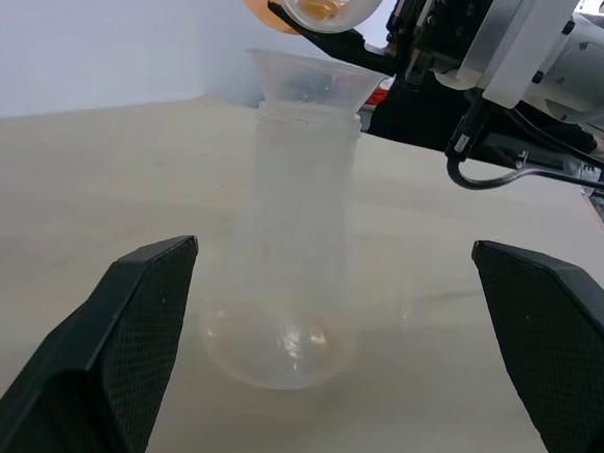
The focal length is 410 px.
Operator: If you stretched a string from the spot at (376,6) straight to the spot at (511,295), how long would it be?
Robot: 6.2 in.
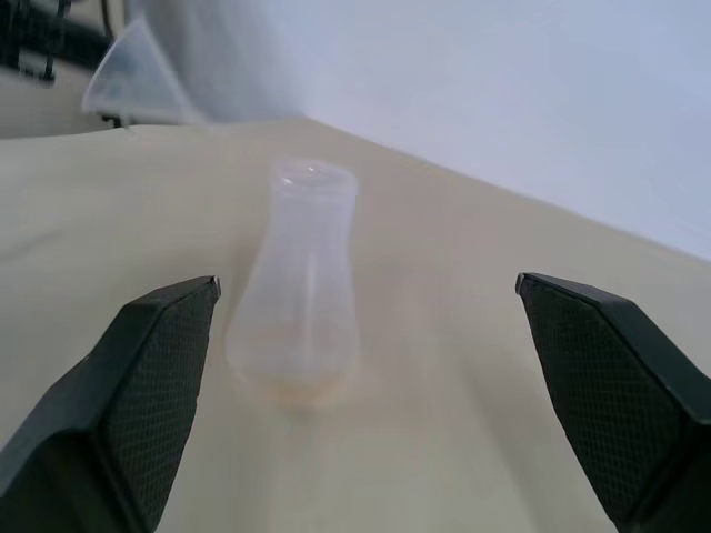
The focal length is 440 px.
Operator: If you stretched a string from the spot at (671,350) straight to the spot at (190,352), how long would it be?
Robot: 3.2 in.
